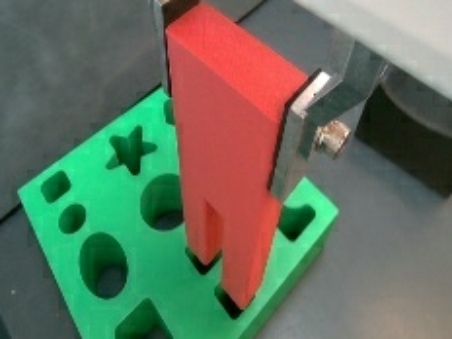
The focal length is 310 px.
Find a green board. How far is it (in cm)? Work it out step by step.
Position in the image: (106, 217)
Edge pixels: (46, 169), (251, 334)
Apparent span = sqrt((251 - 46)^2 + (334 - 169)^2) = 263 px
Physical span: about 24.4 cm
Depth = focal length * physical span / apparent span = 310 * 24.4 / 263 = 28.8 cm
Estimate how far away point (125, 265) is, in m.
0.31
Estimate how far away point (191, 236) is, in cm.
23.6
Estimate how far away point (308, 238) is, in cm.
28.0
